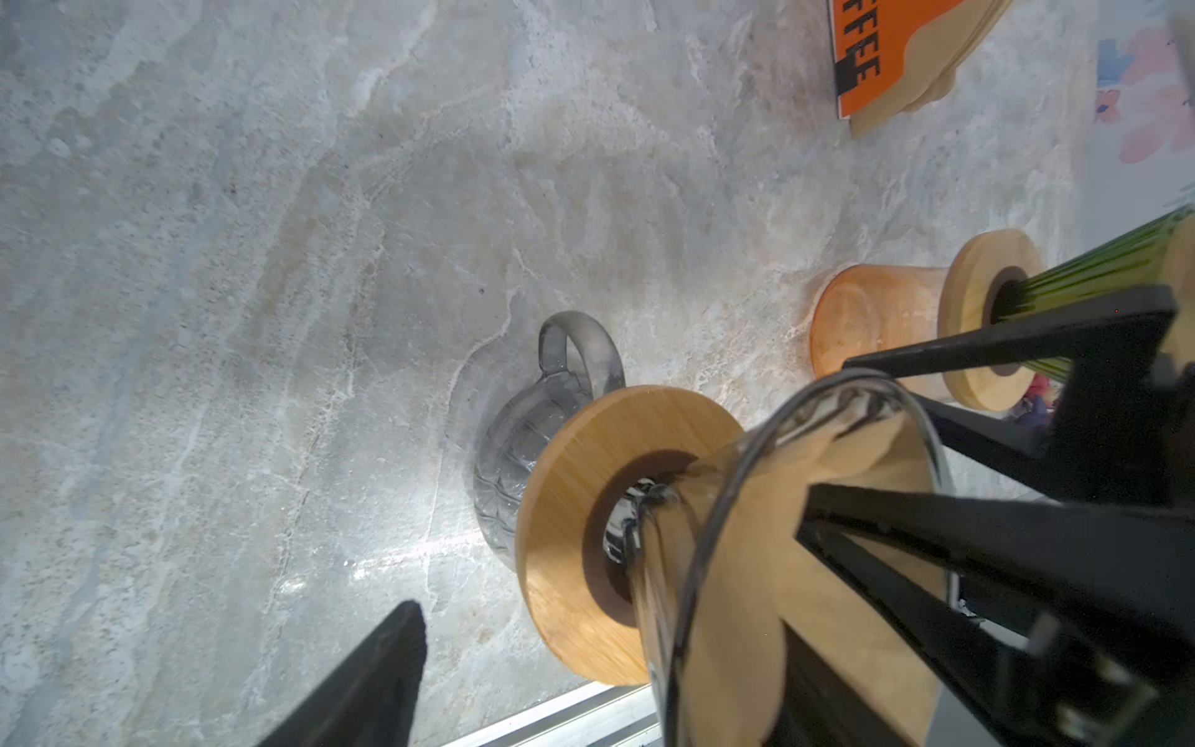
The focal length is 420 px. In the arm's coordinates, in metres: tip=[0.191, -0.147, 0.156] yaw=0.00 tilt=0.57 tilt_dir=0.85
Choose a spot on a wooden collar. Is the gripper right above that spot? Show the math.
Wooden collar: at (582, 465)
Spot straight below the gripper: (535, 551)
Error right in the picture ≈ 0.016 m
Error up in the picture ≈ 0.023 m
Picture right, in the arm's axes = (cos(yaw), sin(yaw)) = (cos(0.00), sin(0.00)) = (1.000, 0.000)
Picture up, in the arm's axes = (-sin(yaw), cos(yaw)) = (0.000, 1.000)
Move = error right × picture right + error up × picture up = 0.016 × (1.000, 0.000) + 0.023 × (0.000, 1.000) = (0.016, 0.023) m
New position = tip + move = (0.191, -0.147) + (0.016, 0.023) = (0.207, -0.124) m
Length of the move = √(0.016² + 0.023²) = 0.028 m
Lined up (within 0.02 m)? 0.028 ≥ 0.02, so no
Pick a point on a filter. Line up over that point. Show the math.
Filter: at (744, 615)
Spot straight below the gripper: (535, 551)
Error right in the picture ≈ 0.015 m
Error up in the picture ≈ 0.015 m (measured parallel to the ground, though from here the point appears below the landing spot)
Picture right, in the arm's axes = (cos(yaw), sin(yaw)) = (cos(0.00), sin(0.00)) = (1.000, 0.000)
Picture up, in the arm's axes = (-sin(yaw), cos(yaw)) = (0.000, 1.000)
Move = error right × picture right + error up × picture up = 0.015 × (1.000, 0.000) + 0.015 × (0.000, 1.000) = (0.015, 0.015) m
New position = tip + move = (0.191, -0.147) + (0.015, 0.015) = (0.206, -0.132) m
Length of the move = √(0.015² + 0.015²) = 0.021 m
Lined up already (within 0.02 m)? 0.021 ≥ 0.02, so no
